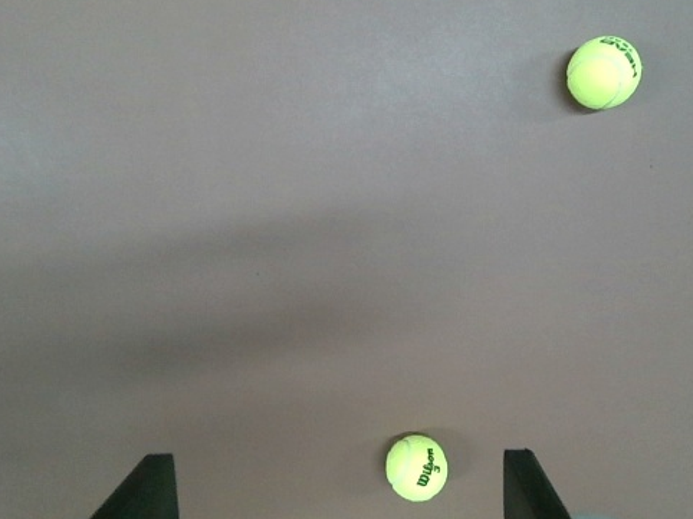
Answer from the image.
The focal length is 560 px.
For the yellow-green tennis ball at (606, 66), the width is 6.7 cm.
